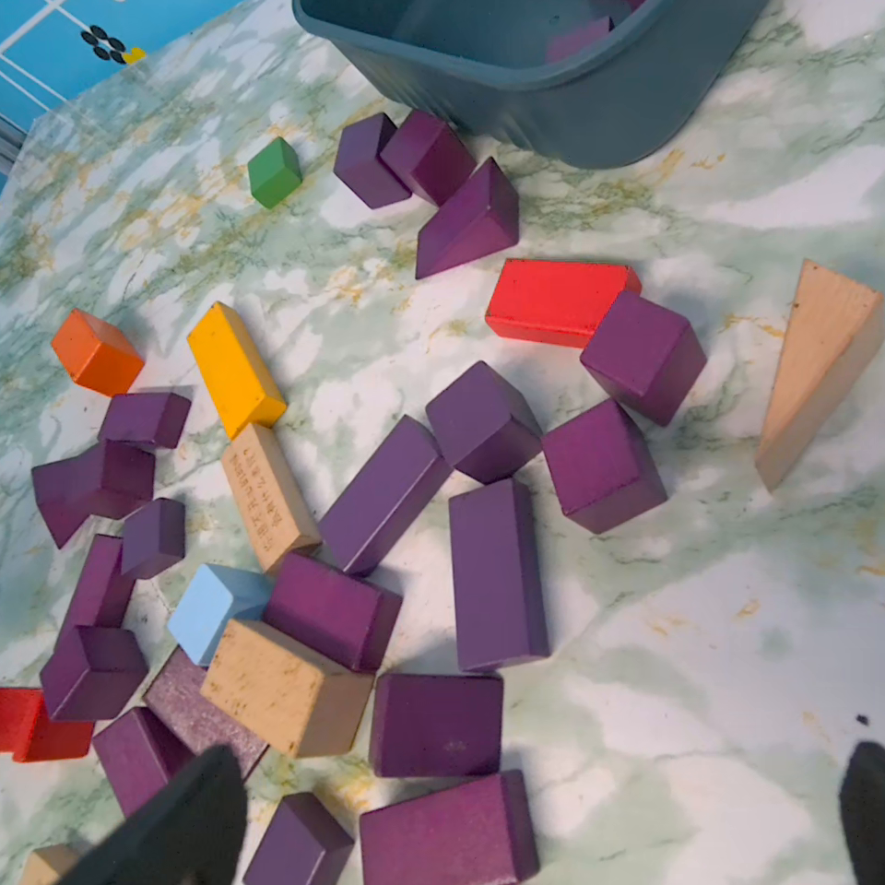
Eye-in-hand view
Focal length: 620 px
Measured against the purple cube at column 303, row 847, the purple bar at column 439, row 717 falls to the right in the image.
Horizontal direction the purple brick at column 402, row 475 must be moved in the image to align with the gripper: right.
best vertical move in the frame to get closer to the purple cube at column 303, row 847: down
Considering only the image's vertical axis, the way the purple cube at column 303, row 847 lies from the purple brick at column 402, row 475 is down.
